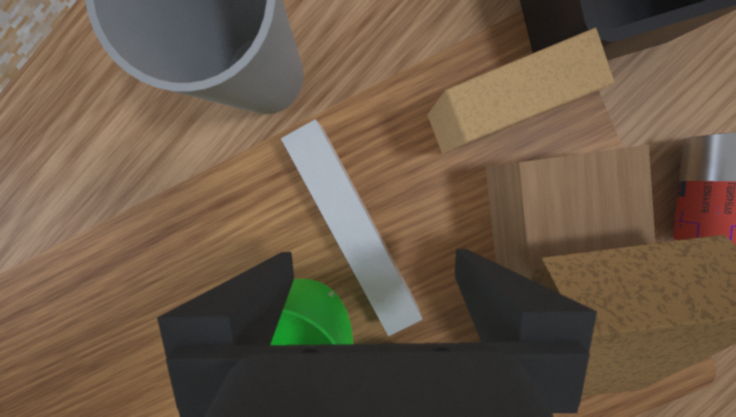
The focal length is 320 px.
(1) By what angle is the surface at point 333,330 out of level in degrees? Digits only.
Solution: 90
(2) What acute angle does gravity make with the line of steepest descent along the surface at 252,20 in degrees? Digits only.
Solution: 7
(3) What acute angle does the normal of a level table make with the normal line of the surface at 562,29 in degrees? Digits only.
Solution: 90
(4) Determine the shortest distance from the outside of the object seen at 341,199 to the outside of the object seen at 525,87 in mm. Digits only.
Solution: 59
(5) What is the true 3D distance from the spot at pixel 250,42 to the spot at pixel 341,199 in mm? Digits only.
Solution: 115
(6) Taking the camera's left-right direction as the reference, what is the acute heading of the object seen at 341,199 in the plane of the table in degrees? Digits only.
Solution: 62
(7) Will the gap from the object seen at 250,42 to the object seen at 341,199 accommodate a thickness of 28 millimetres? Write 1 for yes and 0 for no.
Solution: 0
